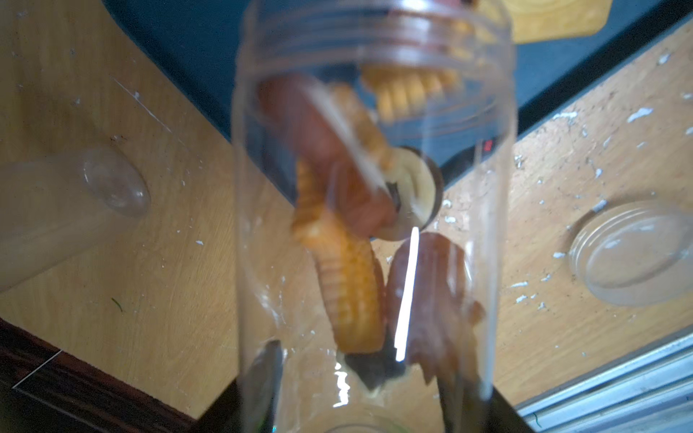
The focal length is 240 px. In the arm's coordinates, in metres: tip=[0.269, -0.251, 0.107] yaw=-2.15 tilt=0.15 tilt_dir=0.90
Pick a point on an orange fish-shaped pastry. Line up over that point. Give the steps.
Orange fish-shaped pastry: pixel (441, 341)
Where the gripper would land: (373, 229)
Gap right in the image ≈ 0.026 m
Gap up in the image ≈ 0.029 m (measured parallel to the ground, though from here the point appears below the landing spot)
Image right, in the arm's axes = (cos(yaw), sin(yaw)) = (cos(-2.15), sin(-2.15)) = (-0.547, -0.837)
Image up, in the arm's axes = (-sin(yaw), cos(yaw)) = (0.837, -0.547)
Move = gap right · image right + gap up · image up = 0.026 · (-0.547, -0.837) + 0.029 · (0.837, -0.547) = (0.010, -0.038) m
Goal = tip + move = (0.269, -0.251) + (0.010, -0.038) = (0.279, -0.289) m
Distance to move = √(0.010² + (-0.038)²) = 0.039 m
Lined up already (within 0.02 m)? 0.039 ≥ 0.02, so no
